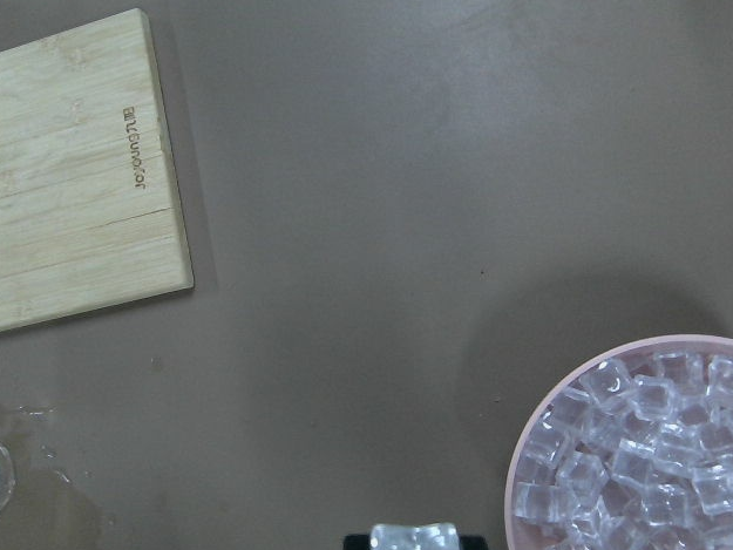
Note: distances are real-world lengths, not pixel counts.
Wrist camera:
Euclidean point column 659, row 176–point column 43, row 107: 50 centimeters
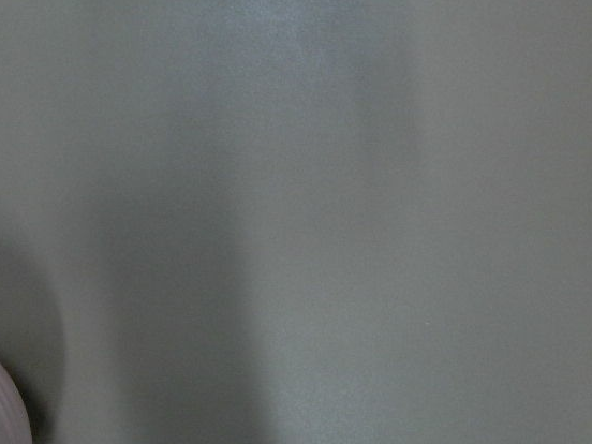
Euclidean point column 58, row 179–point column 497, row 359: 32 centimeters
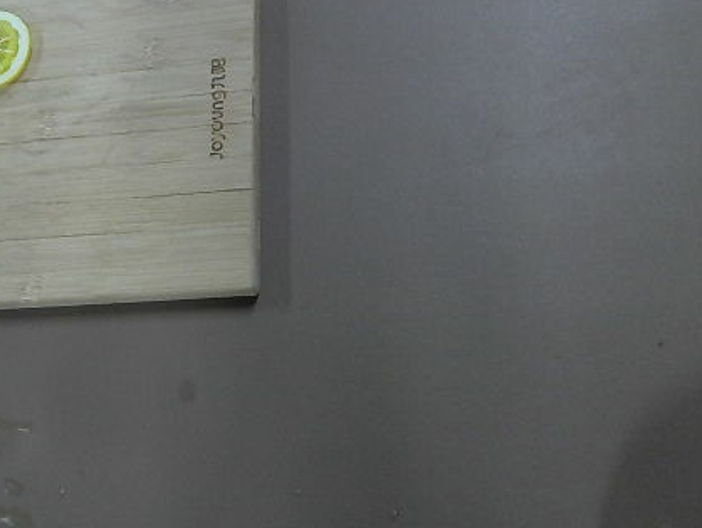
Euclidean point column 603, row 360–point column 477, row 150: 14 centimeters
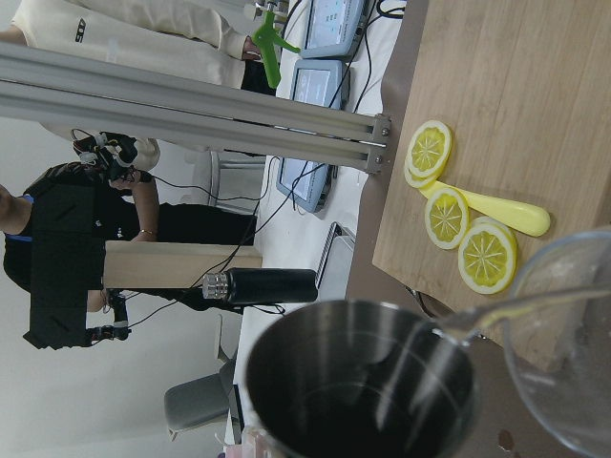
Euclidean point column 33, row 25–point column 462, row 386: 139 centimeters
